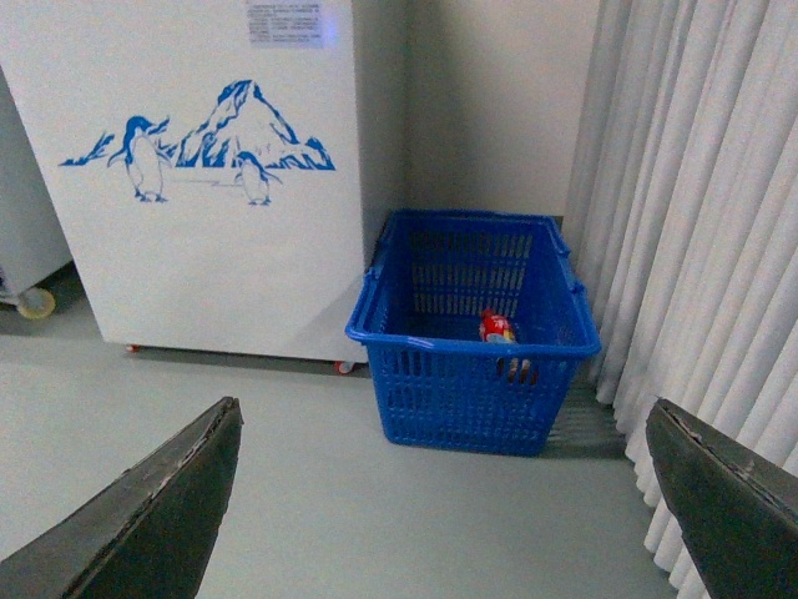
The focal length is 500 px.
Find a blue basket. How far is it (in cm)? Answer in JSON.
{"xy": [461, 399], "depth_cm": 75.5}
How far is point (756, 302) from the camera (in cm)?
47.0
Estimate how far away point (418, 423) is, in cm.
79.5
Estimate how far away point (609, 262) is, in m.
0.88
